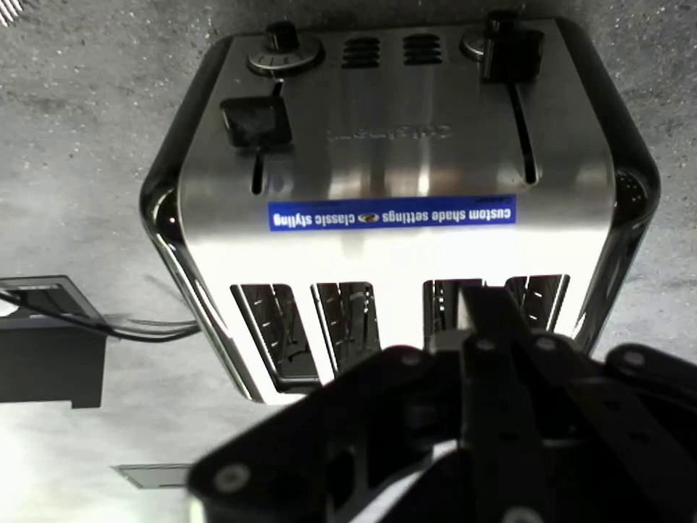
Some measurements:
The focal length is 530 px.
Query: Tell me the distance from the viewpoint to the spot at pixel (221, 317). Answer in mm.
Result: Its depth is about 333 mm.
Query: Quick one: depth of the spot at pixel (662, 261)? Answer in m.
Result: About 0.550 m from the camera.
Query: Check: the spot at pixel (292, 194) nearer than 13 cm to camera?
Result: no
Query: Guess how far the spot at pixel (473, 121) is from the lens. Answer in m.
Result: 0.283 m.
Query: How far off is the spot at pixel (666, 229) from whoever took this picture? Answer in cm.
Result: Roughly 51.4 cm.
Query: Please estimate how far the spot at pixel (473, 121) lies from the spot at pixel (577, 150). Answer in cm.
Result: About 5.6 cm apart.
